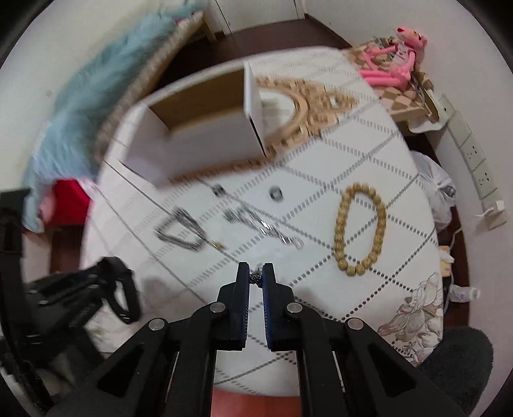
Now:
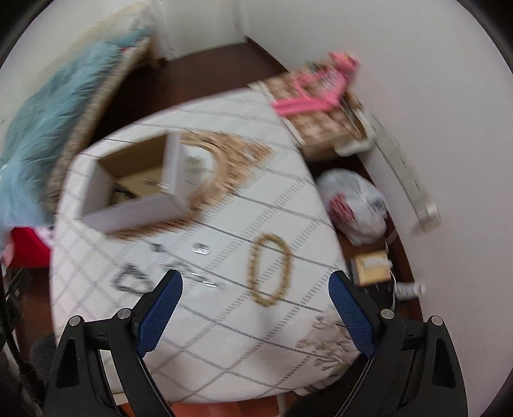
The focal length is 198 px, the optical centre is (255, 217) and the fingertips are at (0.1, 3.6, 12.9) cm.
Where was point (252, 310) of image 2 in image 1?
[333, 278]
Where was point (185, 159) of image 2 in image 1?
[260, 101]
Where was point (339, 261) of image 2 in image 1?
[434, 234]
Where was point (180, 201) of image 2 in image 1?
[258, 134]
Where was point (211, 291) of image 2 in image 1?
[283, 248]
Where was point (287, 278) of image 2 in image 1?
[381, 243]
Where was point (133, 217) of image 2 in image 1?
[193, 156]
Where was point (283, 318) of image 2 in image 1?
[370, 293]
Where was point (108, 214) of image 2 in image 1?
[160, 152]
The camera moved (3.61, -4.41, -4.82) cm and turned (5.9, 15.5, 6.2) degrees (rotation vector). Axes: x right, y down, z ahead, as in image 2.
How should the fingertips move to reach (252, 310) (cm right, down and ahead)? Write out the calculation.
In image 1: (333, 278)
Lens distortion: too large to triangulate
Depth ≈ 22.3 cm
Right of the camera ≈ -0.4 cm
Down from the camera ≈ 11.3 cm
From the fingertips = (right, down, depth) − fingertips = (-0.4, 11.3, 22.3) − (0.1, 3.6, 12.9) = (-0.5, 7.7, 9.4) cm
Between the fingers? no
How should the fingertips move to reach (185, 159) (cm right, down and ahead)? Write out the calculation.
In image 1: (260, 101)
Lens distortion: too large to triangulate
Depth ≈ 28.6 cm
Right of the camera ≈ -10.8 cm
Down from the camera ≈ -9.0 cm
From the fingertips = (right, down, depth) − fingertips = (-10.8, -9.0, 28.6) − (0.1, 3.6, 12.9) = (-10.9, -12.6, 15.7) cm
Between the fingers? no
